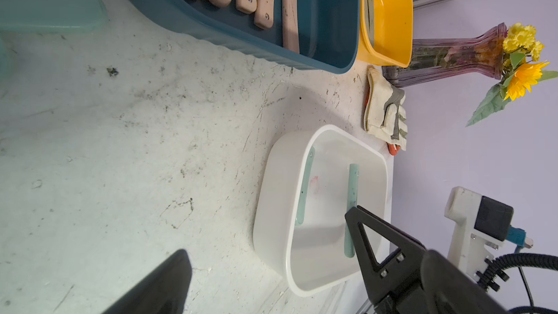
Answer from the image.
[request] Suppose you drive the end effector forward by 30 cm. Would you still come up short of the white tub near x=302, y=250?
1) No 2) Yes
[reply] 1)
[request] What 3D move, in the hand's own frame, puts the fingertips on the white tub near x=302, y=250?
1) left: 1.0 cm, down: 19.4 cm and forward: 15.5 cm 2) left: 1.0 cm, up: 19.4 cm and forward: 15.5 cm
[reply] 1)
